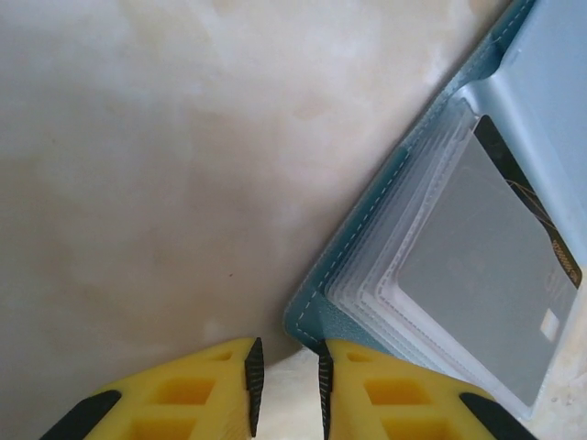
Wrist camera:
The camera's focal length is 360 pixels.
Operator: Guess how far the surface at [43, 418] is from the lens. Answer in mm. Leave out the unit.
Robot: 73
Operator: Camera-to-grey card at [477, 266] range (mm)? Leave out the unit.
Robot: 99
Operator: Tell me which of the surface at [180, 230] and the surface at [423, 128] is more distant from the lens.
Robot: surface at [423, 128]
